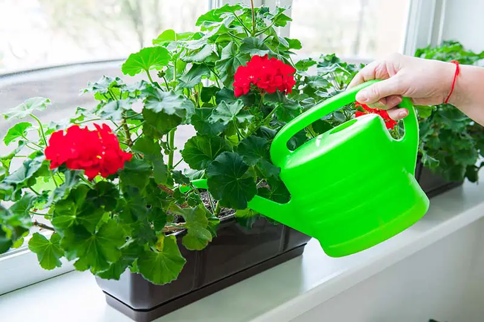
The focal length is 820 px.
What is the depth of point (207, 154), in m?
1.130
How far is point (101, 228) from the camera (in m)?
0.985
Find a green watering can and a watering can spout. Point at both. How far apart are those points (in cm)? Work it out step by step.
Green watering can: at (346, 179), depth ~ 104.0 cm
Watering can spout: at (258, 204), depth ~ 113.0 cm
Gap across the image ~ 11.6 cm
Depth gap = 113.0 - 104.0 = 9.0 cm
Straight-line distance = sqrt(gap across the image**2 + depth gap**2) = sqrt(11.6**2 + 9.0**2) = 14.7 cm
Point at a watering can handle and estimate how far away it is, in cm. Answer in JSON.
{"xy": [333, 106], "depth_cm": 107.0}
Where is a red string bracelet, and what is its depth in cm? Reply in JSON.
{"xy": [453, 80], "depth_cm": 124.9}
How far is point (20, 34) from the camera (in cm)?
118.8
